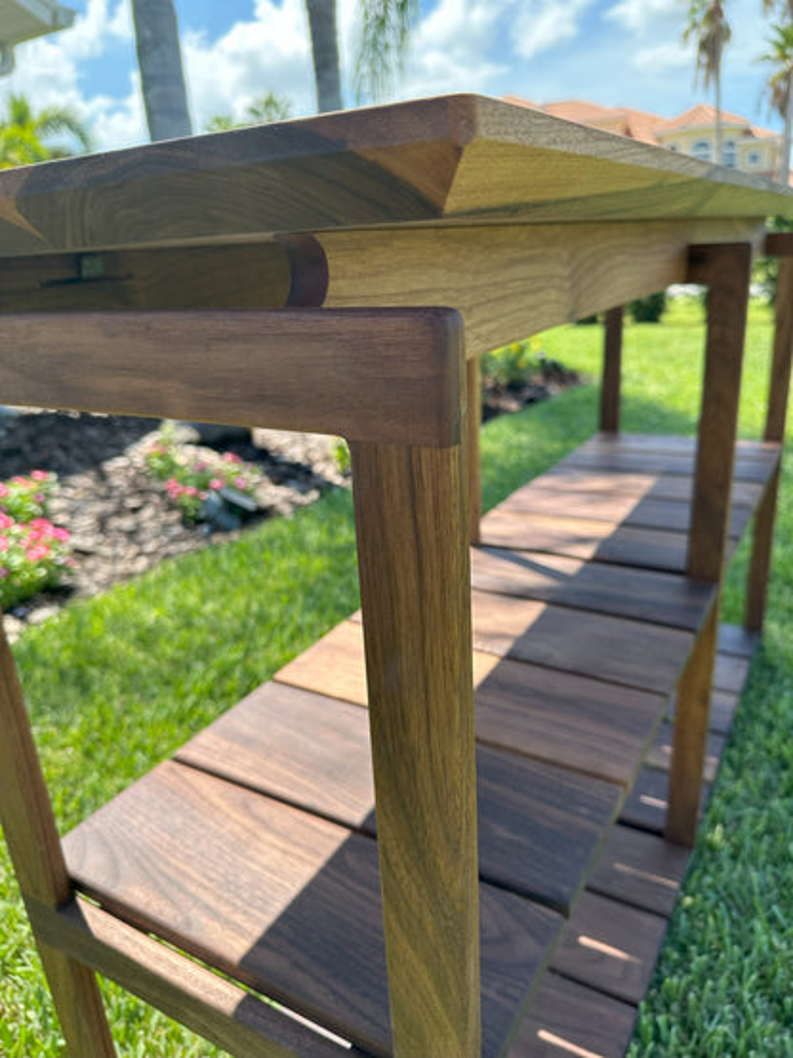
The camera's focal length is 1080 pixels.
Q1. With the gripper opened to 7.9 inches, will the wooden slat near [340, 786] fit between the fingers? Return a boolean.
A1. True

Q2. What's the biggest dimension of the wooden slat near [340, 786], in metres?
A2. 0.371 metres.

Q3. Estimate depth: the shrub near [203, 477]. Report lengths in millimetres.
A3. 2686 millimetres.

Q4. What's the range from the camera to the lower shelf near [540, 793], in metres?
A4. 0.952 metres.

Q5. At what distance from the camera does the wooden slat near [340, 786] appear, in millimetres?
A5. 1001 millimetres.

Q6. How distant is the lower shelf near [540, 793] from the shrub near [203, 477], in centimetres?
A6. 187.3 centimetres.

